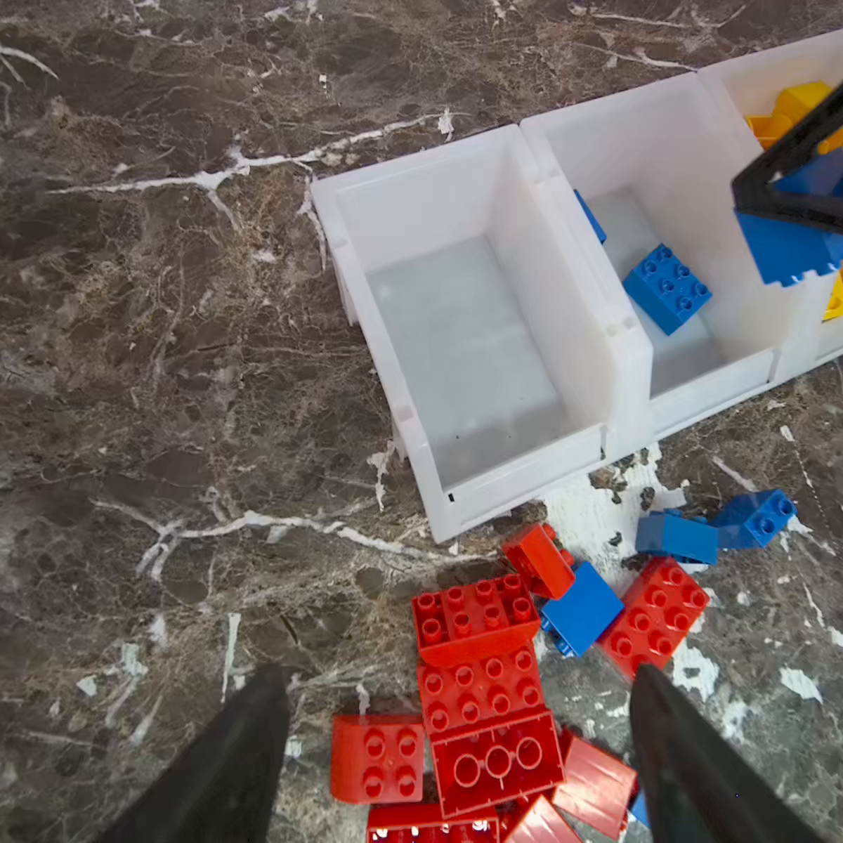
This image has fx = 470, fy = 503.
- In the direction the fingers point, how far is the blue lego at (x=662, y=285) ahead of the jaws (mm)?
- 250 millimeters
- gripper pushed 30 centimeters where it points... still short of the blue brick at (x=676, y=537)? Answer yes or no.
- no
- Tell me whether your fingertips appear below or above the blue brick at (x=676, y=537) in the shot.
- below
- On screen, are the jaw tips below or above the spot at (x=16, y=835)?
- above
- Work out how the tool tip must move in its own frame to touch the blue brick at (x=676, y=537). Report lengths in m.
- 0.122 meters to the right, then 0.085 meters down, then 0.144 meters forward
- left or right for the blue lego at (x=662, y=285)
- right
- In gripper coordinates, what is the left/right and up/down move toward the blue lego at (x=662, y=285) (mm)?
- 134 millimeters to the right, then 22 millimeters up
